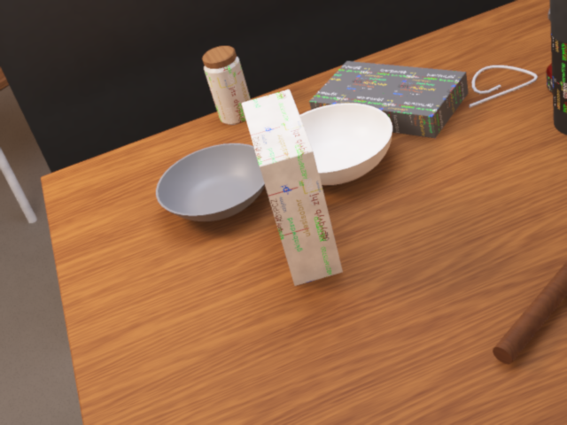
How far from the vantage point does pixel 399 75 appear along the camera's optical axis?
1.410 m

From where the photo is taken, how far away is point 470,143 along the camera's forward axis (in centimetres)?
128.4

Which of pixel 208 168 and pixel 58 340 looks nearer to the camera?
pixel 208 168

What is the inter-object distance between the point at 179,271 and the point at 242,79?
0.412 meters

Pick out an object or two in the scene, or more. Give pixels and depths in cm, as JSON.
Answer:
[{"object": "box", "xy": [398, 94], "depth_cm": 136.4}]

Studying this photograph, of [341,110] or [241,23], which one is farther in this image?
[241,23]

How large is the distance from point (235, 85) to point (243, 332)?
0.525 meters

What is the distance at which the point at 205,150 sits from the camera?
4.448ft

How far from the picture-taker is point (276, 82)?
6.032 ft

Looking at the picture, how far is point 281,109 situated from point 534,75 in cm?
52.1

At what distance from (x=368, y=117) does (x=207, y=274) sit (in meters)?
0.376

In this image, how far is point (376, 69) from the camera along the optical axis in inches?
56.84

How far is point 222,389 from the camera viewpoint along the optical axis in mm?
1004

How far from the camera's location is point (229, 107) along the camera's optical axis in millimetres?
1460

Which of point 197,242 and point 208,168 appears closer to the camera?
point 197,242

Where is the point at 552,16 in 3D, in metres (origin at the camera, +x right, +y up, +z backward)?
(0.373, 0.272, -1.155)

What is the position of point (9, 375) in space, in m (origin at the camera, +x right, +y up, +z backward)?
(-0.693, -0.413, -2.106)

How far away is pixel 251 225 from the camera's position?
1.246 metres
